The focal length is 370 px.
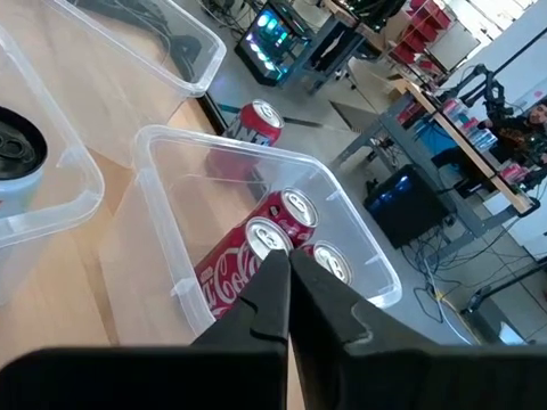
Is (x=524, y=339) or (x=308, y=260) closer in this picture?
(x=308, y=260)

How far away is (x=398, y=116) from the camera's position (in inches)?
125.44

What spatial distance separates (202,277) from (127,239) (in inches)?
3.24

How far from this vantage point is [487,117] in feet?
9.538

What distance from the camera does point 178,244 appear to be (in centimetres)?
23.0

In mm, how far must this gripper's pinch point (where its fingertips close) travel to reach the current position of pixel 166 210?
156

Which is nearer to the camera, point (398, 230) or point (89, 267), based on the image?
point (89, 267)

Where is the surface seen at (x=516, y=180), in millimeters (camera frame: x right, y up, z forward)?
(1656, 167, 2586)

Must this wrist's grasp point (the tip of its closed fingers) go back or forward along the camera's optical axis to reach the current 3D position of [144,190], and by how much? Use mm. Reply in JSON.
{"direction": "forward", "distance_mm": 146}

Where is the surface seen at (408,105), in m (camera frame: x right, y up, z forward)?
(1.109, 0.822, 3.098)

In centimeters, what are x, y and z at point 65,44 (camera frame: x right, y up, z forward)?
(-20.8, 16.0, 35.8)

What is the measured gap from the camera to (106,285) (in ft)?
1.116

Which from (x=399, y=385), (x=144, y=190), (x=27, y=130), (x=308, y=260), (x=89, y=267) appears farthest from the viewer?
(x=89, y=267)

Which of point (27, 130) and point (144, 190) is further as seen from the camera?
point (144, 190)

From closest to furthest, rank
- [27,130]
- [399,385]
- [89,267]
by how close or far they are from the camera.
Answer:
[399,385] < [27,130] < [89,267]

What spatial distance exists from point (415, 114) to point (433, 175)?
0.636 m

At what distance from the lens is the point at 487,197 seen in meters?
2.835

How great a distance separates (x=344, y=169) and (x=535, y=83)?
2.653 meters

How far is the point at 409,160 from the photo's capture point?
2.859 m

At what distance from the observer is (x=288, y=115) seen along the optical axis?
3160 mm

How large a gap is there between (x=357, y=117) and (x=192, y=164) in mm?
4160

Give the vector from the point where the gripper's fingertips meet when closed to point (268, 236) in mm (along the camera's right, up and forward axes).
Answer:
(-11, -10, 232)

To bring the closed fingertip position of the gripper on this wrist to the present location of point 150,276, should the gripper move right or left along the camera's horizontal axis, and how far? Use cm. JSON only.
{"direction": "left", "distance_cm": 9.8}

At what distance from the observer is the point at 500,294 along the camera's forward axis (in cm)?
333.4

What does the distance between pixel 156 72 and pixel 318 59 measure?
11.784 feet

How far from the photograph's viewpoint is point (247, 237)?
324 mm

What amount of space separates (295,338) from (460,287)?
11.152 ft
